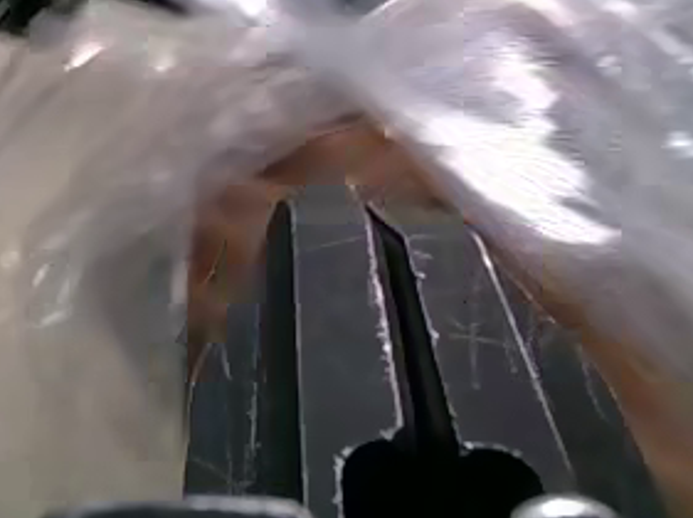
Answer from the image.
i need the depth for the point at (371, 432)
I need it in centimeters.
6.5 centimeters
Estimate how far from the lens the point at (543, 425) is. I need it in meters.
0.068 meters
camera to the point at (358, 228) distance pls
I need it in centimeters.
8.6 centimeters
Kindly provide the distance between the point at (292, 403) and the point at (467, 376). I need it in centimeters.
1.3 centimeters
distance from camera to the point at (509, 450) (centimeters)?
6.6 centimeters
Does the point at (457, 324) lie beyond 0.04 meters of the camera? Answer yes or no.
Yes
